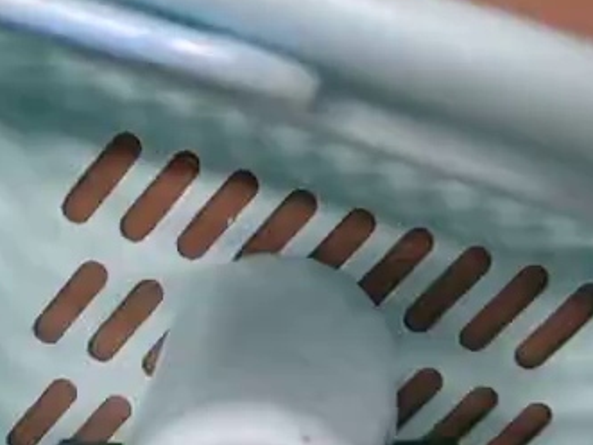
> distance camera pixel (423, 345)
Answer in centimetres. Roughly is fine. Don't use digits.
twenty-one centimetres
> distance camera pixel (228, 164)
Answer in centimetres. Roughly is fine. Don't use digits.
twenty-one centimetres
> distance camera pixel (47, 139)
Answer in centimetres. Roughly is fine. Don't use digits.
twenty-one centimetres
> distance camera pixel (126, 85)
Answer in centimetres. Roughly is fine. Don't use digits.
twenty centimetres
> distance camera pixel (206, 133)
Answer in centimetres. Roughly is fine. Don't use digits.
twenty centimetres
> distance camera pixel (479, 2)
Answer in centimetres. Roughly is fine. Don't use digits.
twenty centimetres
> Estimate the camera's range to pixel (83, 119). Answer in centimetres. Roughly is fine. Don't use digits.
twenty-one centimetres
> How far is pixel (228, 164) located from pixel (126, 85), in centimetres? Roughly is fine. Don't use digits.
four centimetres
